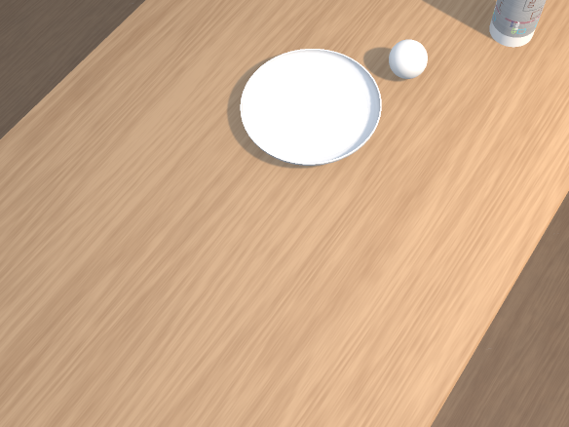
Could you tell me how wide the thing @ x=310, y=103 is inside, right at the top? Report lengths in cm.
14.0

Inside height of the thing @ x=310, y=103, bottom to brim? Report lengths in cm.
1.2

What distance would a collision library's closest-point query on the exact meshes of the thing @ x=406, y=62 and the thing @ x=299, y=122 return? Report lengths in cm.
2.1

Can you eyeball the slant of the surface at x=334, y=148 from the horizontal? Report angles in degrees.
2

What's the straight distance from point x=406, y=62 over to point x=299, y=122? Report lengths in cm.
12.3

